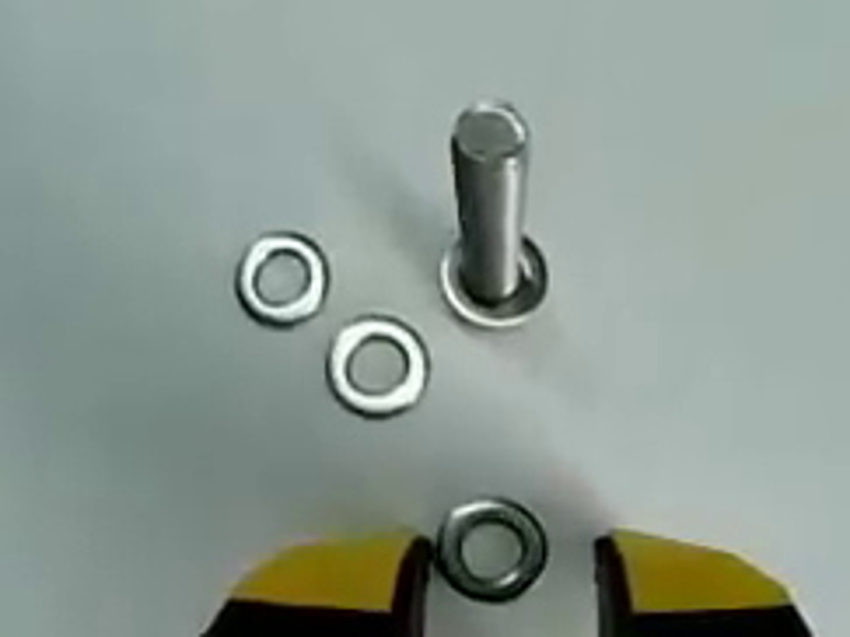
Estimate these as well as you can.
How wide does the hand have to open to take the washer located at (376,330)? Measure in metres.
0.019 metres.
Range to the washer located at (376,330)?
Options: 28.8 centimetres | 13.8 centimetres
13.8 centimetres
